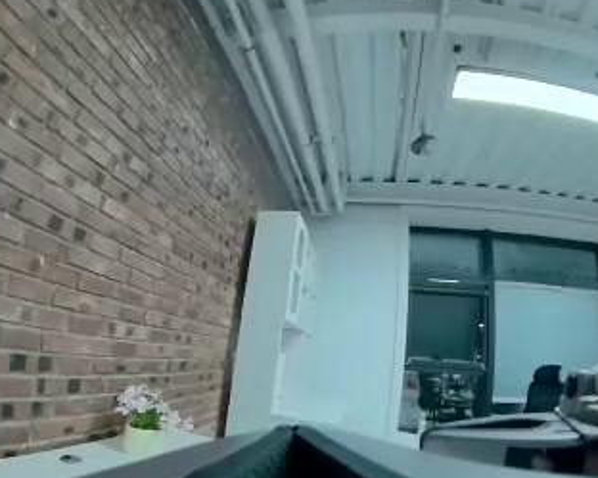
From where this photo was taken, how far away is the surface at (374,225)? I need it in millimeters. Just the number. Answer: 2952
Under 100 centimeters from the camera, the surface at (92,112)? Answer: Yes
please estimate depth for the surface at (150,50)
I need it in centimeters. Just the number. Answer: 90.2
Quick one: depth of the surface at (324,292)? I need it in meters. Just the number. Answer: 2.685
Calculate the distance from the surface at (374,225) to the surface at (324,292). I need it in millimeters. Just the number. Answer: 881
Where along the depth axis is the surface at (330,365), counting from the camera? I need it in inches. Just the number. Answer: 94.8
